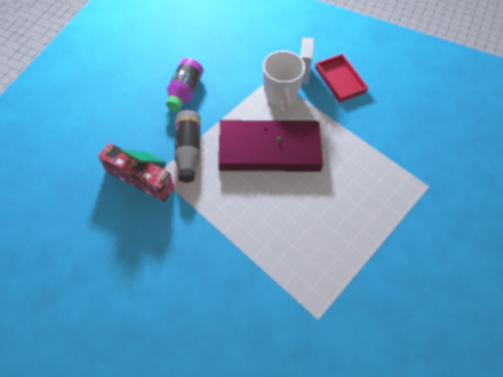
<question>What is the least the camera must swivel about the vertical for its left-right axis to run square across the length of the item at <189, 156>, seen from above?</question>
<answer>5°</answer>
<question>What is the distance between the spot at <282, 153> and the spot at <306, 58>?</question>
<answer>19.9 centimeters</answer>
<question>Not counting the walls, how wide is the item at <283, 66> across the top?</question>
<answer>7.4 centimeters</answer>
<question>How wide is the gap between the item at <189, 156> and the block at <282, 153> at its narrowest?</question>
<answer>3.2 centimeters</answer>
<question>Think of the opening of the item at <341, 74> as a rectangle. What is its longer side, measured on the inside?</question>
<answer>9.5 centimeters</answer>
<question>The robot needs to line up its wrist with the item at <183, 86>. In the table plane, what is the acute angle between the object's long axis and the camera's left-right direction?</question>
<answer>73°</answer>
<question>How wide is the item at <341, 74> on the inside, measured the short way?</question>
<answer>5.8 centimeters</answer>
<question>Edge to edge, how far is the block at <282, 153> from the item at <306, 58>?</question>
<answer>11.0 centimeters</answer>
